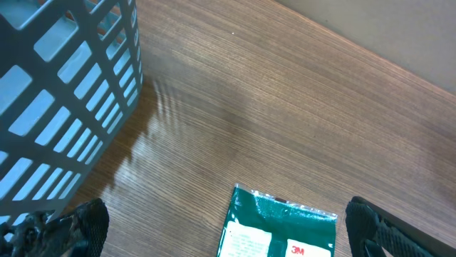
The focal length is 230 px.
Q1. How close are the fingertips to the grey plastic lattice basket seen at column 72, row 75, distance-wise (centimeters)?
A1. 12.8 centimeters

